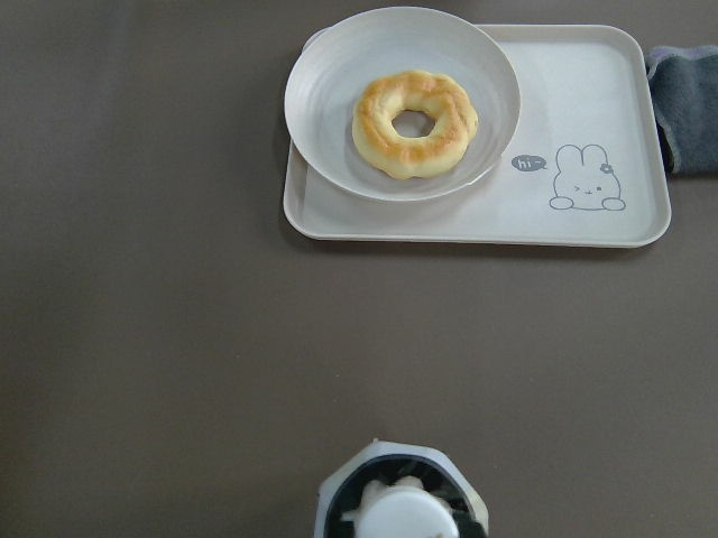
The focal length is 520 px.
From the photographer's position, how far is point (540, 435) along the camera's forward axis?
14.17 inches

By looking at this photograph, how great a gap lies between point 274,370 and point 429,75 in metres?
0.274

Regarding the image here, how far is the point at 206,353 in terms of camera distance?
1.296ft

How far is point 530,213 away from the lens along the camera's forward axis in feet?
1.376

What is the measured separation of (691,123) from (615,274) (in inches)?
5.88

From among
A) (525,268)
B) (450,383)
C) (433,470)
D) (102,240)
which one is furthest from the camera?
(102,240)

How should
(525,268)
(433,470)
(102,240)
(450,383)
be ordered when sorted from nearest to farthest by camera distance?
(433,470) → (450,383) → (525,268) → (102,240)

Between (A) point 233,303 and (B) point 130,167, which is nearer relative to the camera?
(A) point 233,303

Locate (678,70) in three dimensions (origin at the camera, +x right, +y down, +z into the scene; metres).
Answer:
(0.274, -0.170, 0.445)

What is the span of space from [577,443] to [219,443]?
9.86 inches

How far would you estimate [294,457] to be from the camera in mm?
364

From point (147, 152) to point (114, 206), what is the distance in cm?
5.7

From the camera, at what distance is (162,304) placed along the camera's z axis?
41.2cm

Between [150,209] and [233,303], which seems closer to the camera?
[233,303]

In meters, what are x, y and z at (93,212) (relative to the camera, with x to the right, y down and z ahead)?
(-0.229, -0.047, 0.445)

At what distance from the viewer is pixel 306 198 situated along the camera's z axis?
0.436 m

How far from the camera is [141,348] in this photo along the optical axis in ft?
1.311

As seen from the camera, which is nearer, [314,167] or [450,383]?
[450,383]

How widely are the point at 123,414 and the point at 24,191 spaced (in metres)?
0.227

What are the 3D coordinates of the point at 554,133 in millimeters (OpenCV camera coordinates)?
(167, -115, 445)

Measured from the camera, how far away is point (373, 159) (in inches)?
16.57

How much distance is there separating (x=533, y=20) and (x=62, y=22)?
1.544 feet

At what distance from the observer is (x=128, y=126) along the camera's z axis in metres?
0.476
